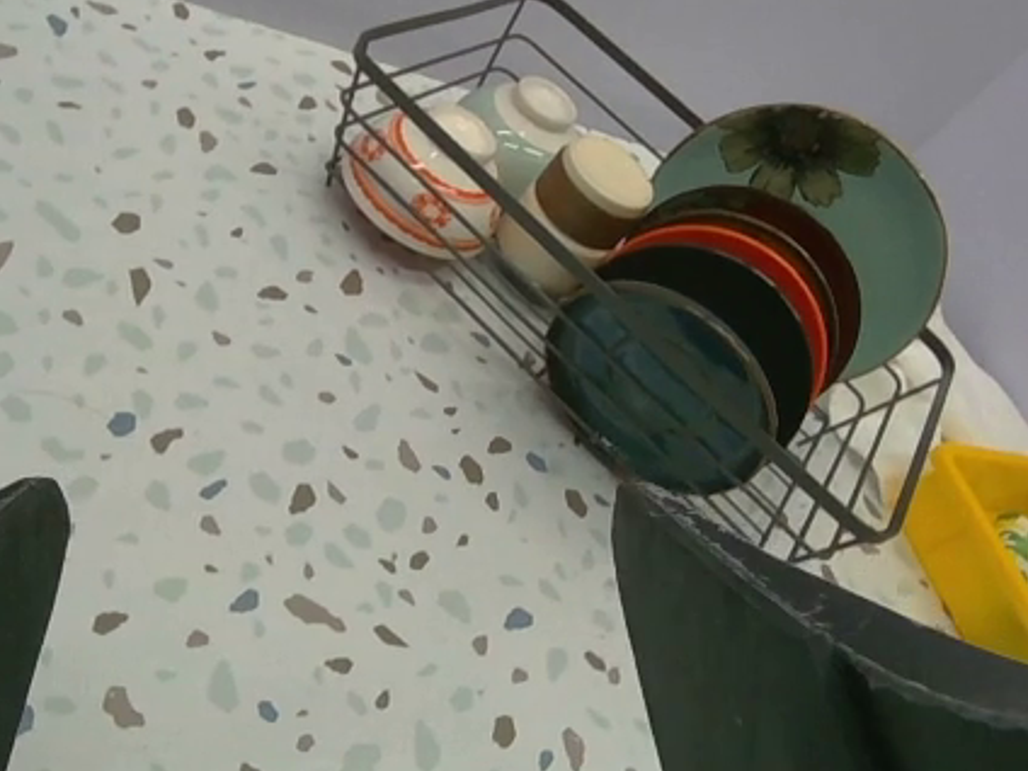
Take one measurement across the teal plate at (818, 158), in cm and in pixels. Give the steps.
Real size: about 18.3 cm
Opposite edges: (719, 119), (927, 316)
Apparent size = sqrt((927 - 719)^2 + (316 - 119)^2) = 286 px
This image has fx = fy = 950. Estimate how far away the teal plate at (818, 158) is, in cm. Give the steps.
Distance = focal length * real size / apparent size = 950 * 18.3 / 286 = 60.8 cm
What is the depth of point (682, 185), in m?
0.658
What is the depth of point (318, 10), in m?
0.748
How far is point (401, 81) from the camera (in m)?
0.765
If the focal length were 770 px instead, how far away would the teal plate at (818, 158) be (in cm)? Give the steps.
Distance = focal length * real size / apparent size = 770 * 18.3 / 286 = 49.3 cm
